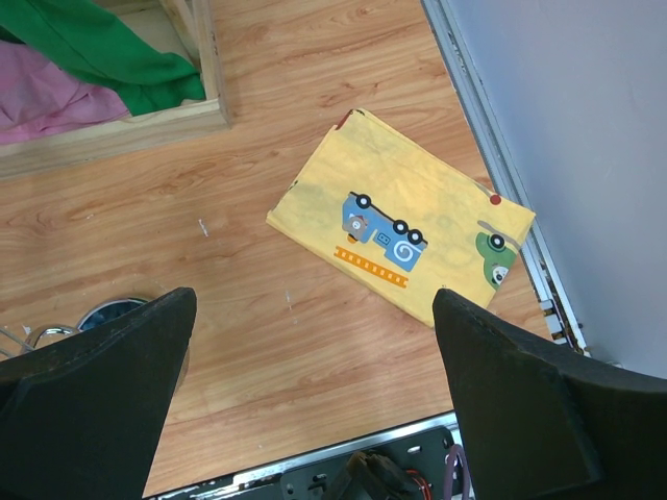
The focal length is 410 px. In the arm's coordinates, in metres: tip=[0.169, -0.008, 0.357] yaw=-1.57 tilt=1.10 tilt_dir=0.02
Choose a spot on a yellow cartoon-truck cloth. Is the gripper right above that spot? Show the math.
Yellow cartoon-truck cloth: pixel (392, 216)
Going straight down, the gripper lands at: (337, 331)
Gap right in the picture ~ 0.069 m
Gap up in the picture ~ 0.139 m
Picture right, in the arm's axes = (cos(yaw), sin(yaw)) = (cos(-1.57), sin(-1.57)) = (0.001, -1.000)
Picture up, in the arm's axes = (-sin(yaw), cos(yaw)) = (1.000, 0.001)
Move = gap right * picture right + gap up * picture up = 0.069 * (0.001, -1.000) + 0.139 * (1.000, 0.001) = (0.139, -0.069) m
New position = tip + move = (0.169, -0.008) + (0.139, -0.069) = (0.308, -0.077) m
Distance to move = sqrt(0.139**2 + (-0.069)**2) = 0.155 m
Lined up (within 0.02 m)? 0.155 >= 0.02, so no
